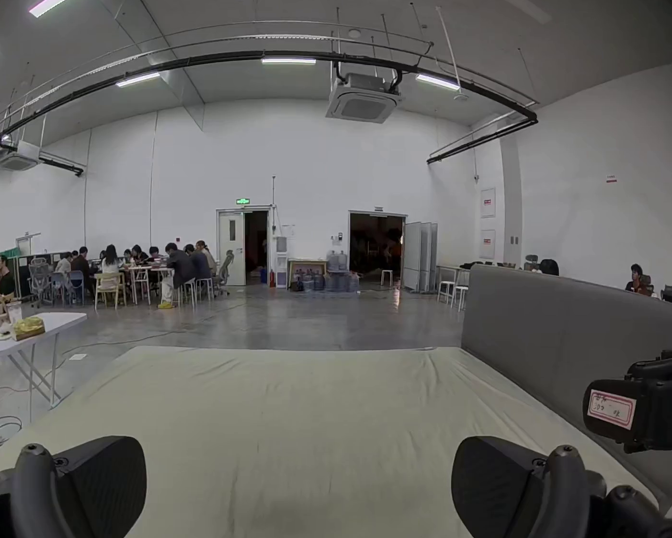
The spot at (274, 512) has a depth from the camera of 0.4 m.
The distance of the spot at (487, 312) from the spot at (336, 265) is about 5.7 m.
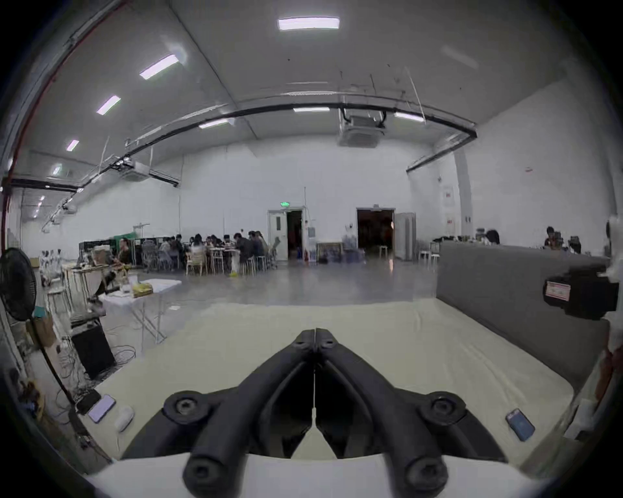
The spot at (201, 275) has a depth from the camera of 4.7 m.
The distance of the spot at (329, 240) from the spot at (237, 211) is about 3.9 m.
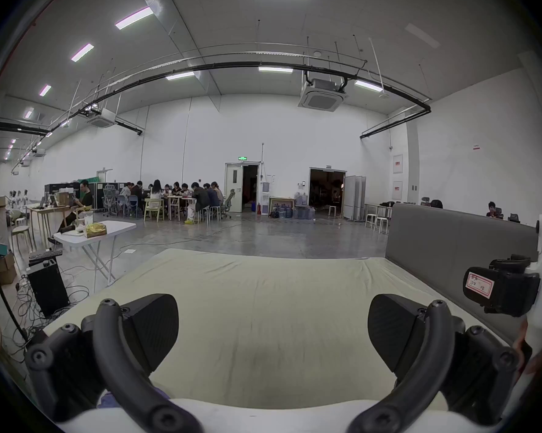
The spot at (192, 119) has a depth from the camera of 6.4 m.
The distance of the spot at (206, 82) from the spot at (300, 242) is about 6.1 m.
